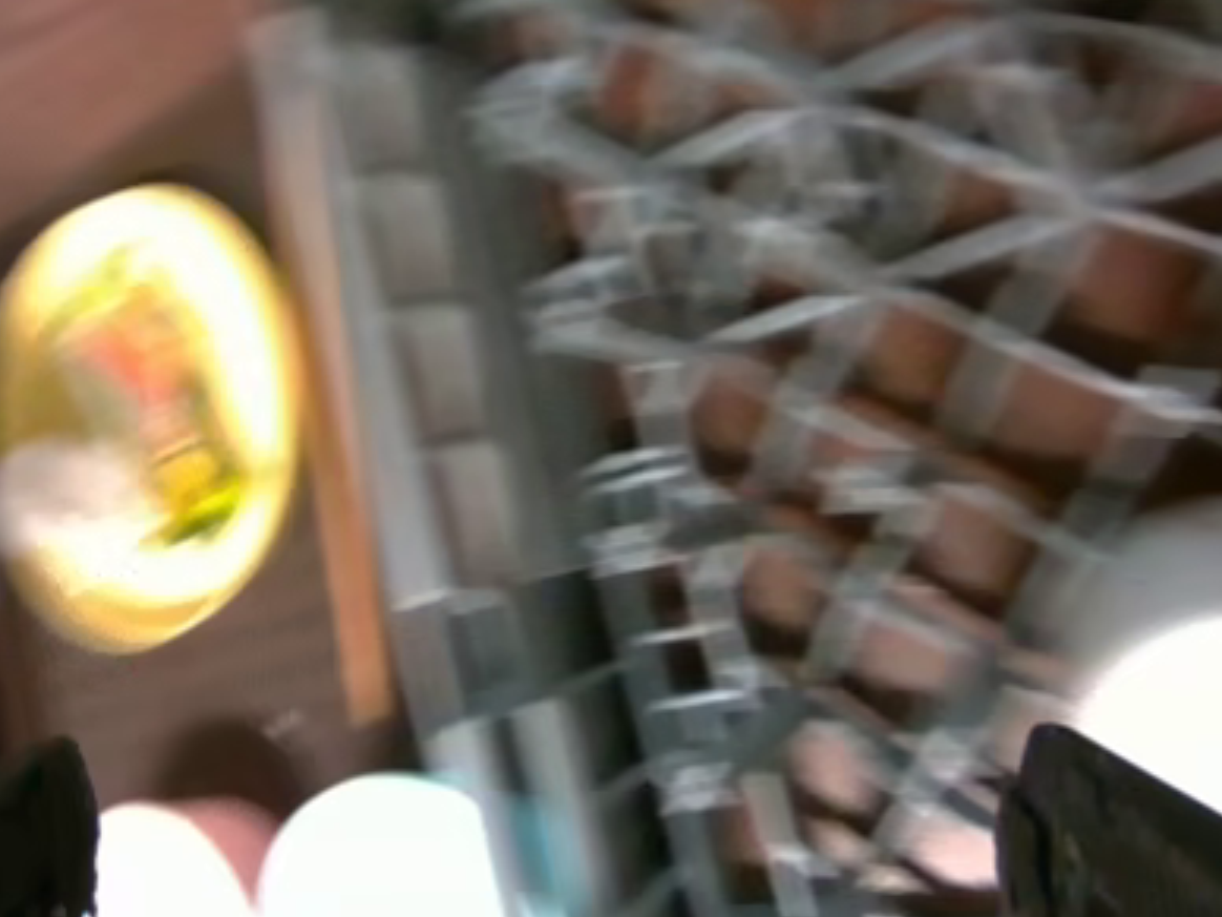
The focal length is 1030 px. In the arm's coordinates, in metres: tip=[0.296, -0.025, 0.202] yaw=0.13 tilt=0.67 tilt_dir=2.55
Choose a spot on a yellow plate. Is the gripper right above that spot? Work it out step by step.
Yellow plate: at (118, 597)
Where the gripper would land: (933, 572)
Gap right in the picture: about -0.330 m
Gap up in the picture: about -0.032 m
Picture right, in the arm's axes = (cos(yaw), sin(yaw)) = (cos(0.13), sin(0.13)) = (0.992, 0.130)
Picture up, in the arm's axes = (-sin(yaw), cos(yaw)) = (-0.130, 0.992)
Move = gap right * picture right + gap up * picture up = -0.330 * (0.992, 0.130) + (-0.032) * (-0.130, 0.992) = (-0.323, -0.075) m
Target = tip + move = (0.296, -0.025) + (-0.323, -0.075) = (-0.027, -0.100) m
Distance to move = sqrt((-0.323)^2 + (-0.075)^2) = 0.332 m
Lined up (within 0.02 m)? 0.332 >= 0.02, so no
